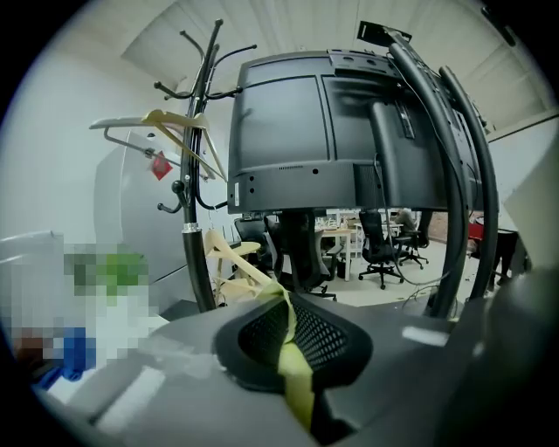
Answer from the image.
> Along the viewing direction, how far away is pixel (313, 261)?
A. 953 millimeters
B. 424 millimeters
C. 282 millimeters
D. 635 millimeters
A
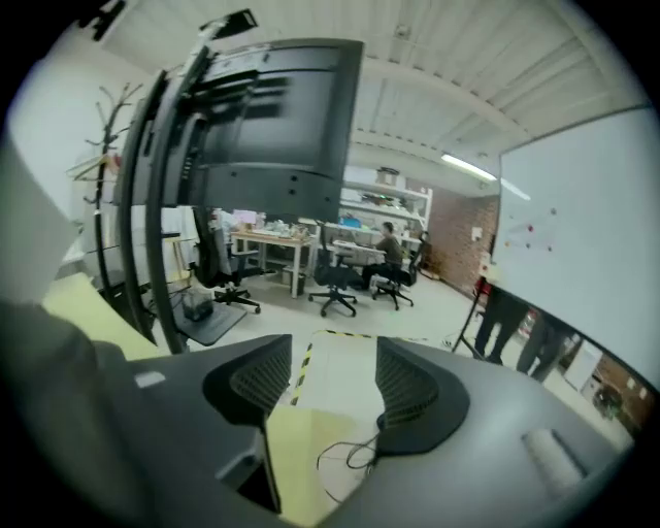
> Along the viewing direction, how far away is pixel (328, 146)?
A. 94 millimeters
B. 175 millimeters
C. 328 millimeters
C
